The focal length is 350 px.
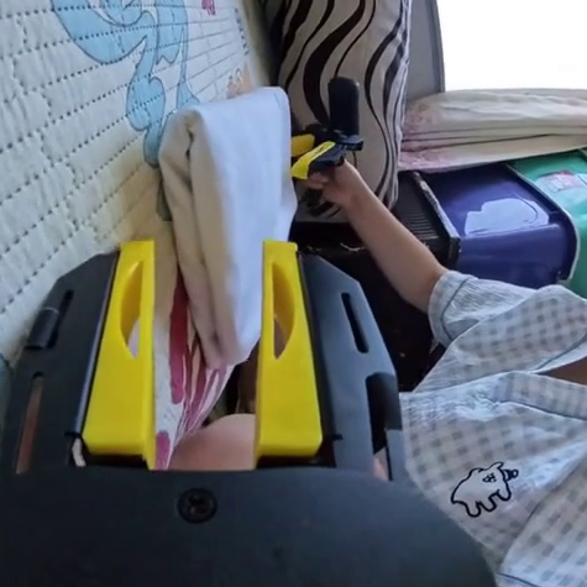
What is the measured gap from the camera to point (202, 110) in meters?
0.159

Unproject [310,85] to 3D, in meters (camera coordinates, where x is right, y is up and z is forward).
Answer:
(0.051, 0.402, 0.611)

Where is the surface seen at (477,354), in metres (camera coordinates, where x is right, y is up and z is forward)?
(0.232, -0.080, 0.414)

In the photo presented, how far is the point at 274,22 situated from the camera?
26.99 inches

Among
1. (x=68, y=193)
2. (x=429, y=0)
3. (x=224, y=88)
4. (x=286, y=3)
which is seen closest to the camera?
(x=68, y=193)

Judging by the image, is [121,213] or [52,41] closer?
[52,41]

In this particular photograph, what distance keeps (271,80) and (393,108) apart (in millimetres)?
289

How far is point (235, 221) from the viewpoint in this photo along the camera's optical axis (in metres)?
0.194

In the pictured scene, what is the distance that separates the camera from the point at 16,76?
73 millimetres

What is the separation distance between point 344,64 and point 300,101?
0.381 ft

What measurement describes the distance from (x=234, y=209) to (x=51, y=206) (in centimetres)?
10.6

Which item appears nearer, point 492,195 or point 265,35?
point 265,35

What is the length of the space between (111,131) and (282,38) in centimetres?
69.8

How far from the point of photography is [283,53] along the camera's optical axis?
0.630m

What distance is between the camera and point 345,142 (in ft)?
1.699

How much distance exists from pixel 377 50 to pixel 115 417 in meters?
0.789

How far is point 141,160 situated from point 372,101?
644 mm

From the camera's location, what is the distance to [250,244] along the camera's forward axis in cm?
22.2

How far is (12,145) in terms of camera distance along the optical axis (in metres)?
0.078

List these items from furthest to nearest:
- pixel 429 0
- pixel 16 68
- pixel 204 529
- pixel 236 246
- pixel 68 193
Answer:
pixel 429 0, pixel 236 246, pixel 68 193, pixel 16 68, pixel 204 529

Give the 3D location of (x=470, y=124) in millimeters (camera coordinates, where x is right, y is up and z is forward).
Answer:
(640, 541, 1050)

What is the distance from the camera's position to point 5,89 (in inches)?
2.76

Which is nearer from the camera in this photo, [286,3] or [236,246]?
[236,246]
